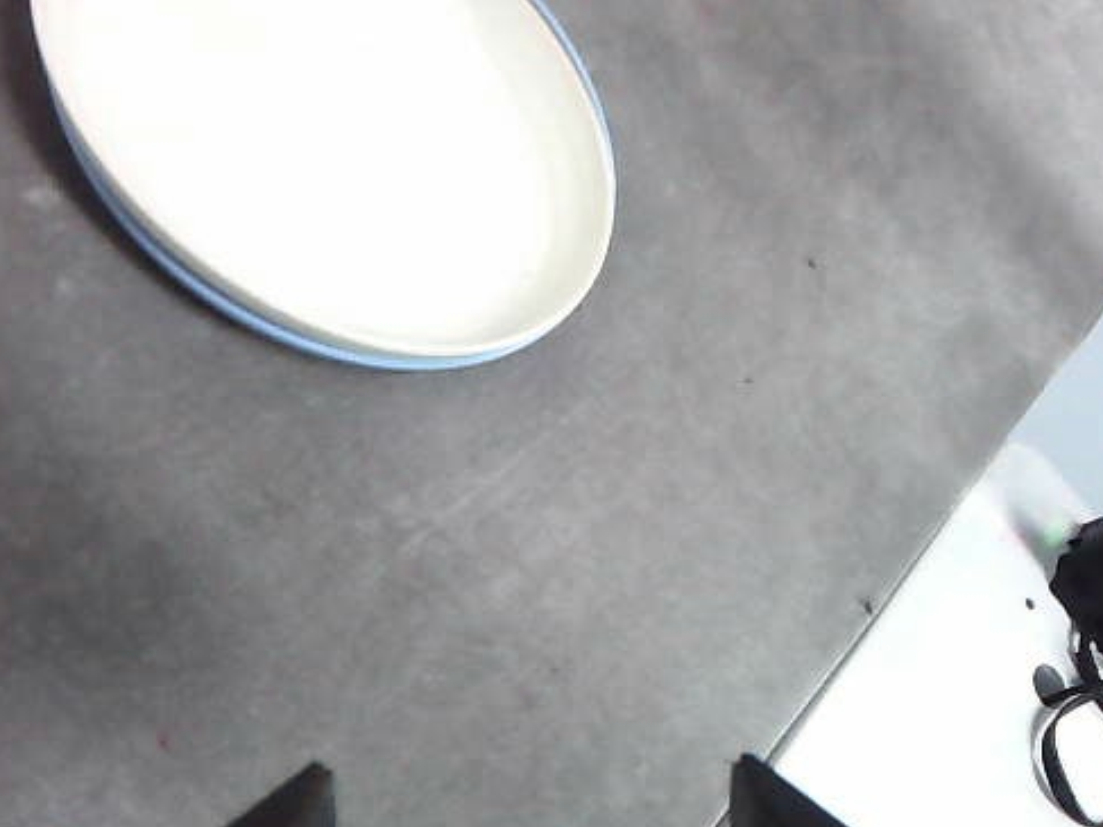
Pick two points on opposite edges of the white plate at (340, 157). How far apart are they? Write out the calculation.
Actual span ~ 18.8 cm
Edge pixels: (91, 184), (614, 184)
Span in the image = 614 - 91 = 523 px
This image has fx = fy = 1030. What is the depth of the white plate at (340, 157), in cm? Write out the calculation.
Depth = focal length * actual span / span in the image = 1030 * 18.8 / 523 = 37.0 cm
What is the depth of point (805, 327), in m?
0.461
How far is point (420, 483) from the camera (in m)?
0.351
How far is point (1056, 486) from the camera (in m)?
0.510
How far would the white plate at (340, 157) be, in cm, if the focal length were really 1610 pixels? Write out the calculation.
Depth = focal length * actual span / span in the image = 1610 * 18.8 / 523 = 57.9 cm
